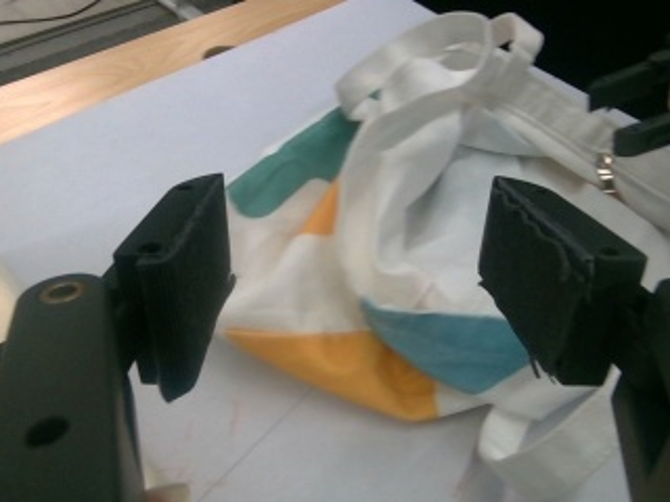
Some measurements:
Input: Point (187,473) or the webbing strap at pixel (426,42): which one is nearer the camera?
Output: point (187,473)
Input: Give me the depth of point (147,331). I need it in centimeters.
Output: about 8.1 centimeters
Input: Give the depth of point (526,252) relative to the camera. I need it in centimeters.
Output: about 9.6 centimeters
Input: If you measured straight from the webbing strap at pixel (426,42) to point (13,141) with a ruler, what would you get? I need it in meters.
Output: about 0.317 meters
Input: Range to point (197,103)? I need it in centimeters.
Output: about 40.0 centimeters
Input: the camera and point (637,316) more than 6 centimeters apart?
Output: yep
